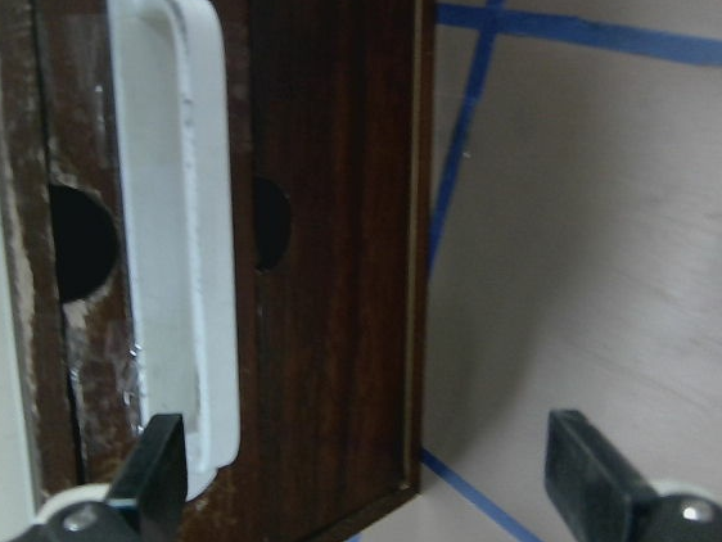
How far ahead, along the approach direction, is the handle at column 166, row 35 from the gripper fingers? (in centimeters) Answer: About 5.7 centimeters.
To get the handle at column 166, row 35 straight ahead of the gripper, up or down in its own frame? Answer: Up.
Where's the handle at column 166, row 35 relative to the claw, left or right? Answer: Left.
